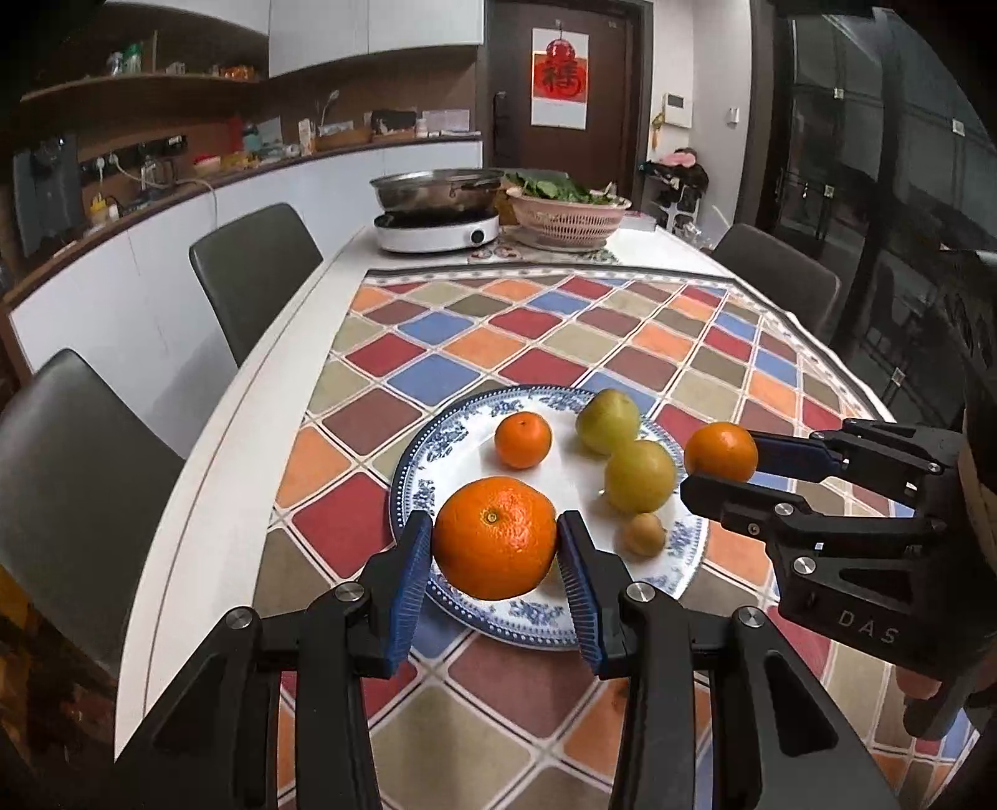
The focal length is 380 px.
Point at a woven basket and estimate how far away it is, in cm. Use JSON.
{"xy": [569, 223], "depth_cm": 60.3}
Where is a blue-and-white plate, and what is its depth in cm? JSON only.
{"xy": [452, 451], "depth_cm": 28.1}
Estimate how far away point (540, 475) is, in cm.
27.0
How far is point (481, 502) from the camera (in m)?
0.108
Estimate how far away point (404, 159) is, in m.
1.428
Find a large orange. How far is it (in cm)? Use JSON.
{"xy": [493, 533], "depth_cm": 10.2}
